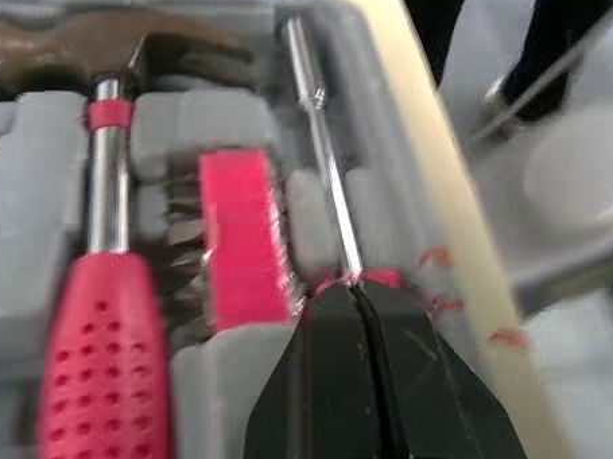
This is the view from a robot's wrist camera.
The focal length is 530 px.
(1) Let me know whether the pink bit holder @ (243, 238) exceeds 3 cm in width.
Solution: no
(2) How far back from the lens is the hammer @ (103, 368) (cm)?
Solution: about 9.5 cm
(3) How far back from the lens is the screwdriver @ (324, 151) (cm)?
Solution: about 12.9 cm
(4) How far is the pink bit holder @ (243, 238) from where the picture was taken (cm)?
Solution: about 11.2 cm
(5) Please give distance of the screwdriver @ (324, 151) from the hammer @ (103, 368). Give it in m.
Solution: about 0.070 m
